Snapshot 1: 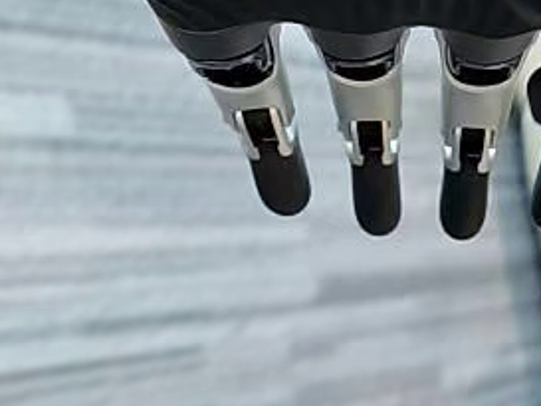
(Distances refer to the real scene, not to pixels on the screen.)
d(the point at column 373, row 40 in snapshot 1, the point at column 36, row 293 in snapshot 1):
55 cm
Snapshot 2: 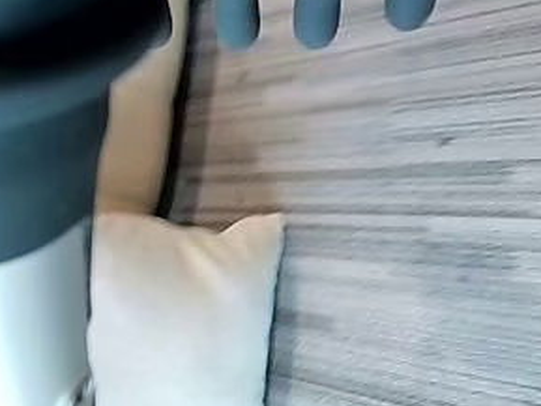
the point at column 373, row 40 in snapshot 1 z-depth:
14 cm
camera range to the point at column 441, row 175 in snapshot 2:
70 cm
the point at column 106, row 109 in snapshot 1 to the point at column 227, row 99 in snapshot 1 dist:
56 cm
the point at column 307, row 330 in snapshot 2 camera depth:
77 cm
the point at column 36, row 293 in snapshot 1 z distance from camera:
62 cm
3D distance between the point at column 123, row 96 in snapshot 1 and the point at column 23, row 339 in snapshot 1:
26 cm
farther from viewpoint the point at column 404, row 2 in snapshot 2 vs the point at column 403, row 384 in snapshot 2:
the point at column 403, row 384 in snapshot 2
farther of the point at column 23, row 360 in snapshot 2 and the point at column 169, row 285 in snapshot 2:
the point at column 169, row 285 in snapshot 2
